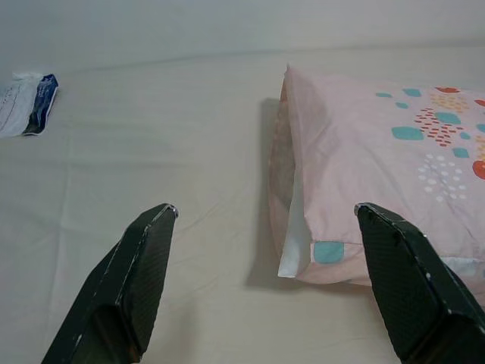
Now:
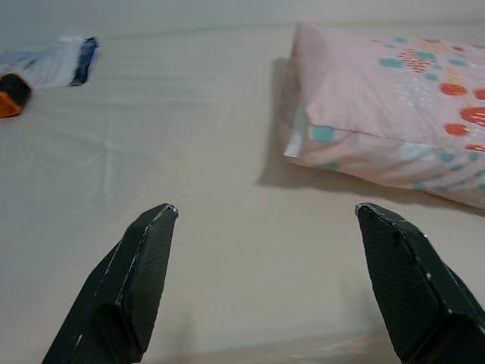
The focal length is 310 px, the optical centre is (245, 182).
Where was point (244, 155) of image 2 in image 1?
[227, 238]
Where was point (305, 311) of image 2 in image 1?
out of view
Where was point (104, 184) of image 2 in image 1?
[55, 280]
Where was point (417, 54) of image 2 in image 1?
[438, 117]
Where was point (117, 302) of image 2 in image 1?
on the gripper
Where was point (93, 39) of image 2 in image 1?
[52, 76]
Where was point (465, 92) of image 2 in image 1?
out of view
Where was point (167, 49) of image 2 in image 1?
[138, 87]
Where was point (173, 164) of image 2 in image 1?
hidden
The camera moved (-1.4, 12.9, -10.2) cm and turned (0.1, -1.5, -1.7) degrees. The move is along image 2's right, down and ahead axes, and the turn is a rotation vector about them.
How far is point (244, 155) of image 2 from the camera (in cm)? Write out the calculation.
Match in image 1: (227, 238)
Lens distortion: small
Corrected for the turn = (227, 238) rotated by (-0.1, 1.5, 1.7) degrees = (233, 238)
Parallax in y = 238 - 155 = 83 px
Pixels from centre = 238 - 182 = 56 px
Depth = (focal length * move down - pixels from centre * move ahead) / parallax = (310 * 12.9 - 56 * (-10.2)) / 83 = (3999 - (-571.2)) / 83 = 4570.2 / 83 = 55.1 cm
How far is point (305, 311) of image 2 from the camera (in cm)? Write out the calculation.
Match in image 1: out of view, so can't triangulate
Estimated depth ≈ 37.9 cm
